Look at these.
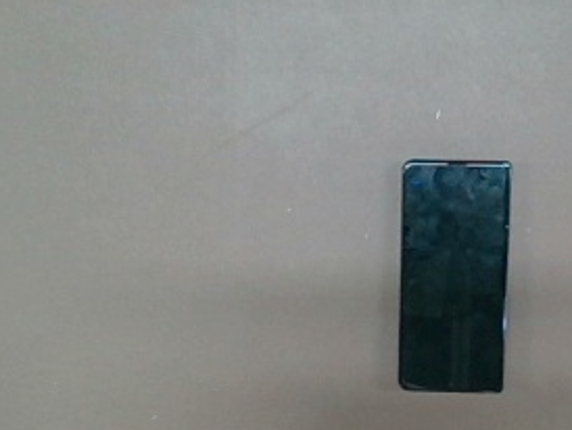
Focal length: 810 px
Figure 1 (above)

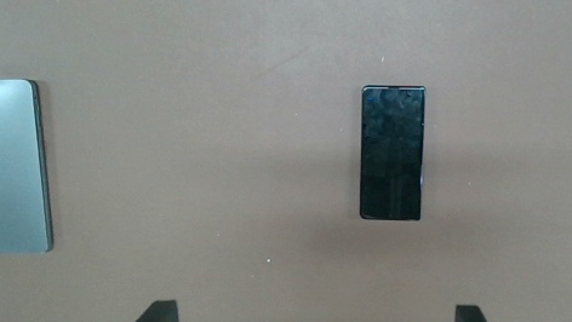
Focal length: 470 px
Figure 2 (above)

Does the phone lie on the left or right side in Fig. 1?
right
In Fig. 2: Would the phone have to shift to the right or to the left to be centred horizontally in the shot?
left
